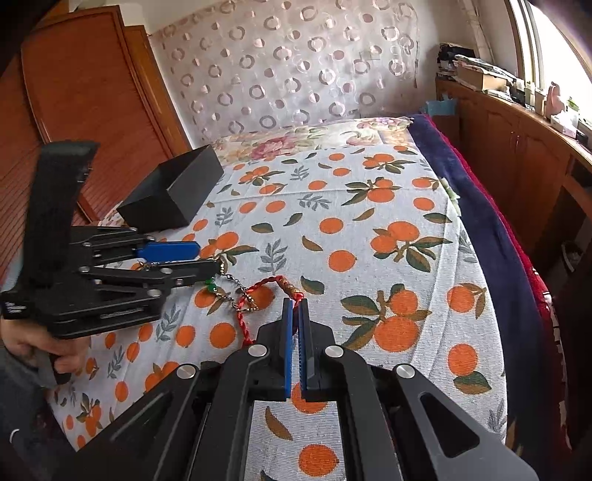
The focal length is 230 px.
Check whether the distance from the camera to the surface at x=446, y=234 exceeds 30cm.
No

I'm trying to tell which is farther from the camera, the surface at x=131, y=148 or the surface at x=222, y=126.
The surface at x=222, y=126

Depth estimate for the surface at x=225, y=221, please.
Around 24.8cm

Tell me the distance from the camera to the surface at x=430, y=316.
Around 12.3cm

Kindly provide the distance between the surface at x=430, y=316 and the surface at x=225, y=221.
Around 22.0cm

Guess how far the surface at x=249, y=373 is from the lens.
Around 6.8cm

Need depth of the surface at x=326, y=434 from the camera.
Around 9.3cm

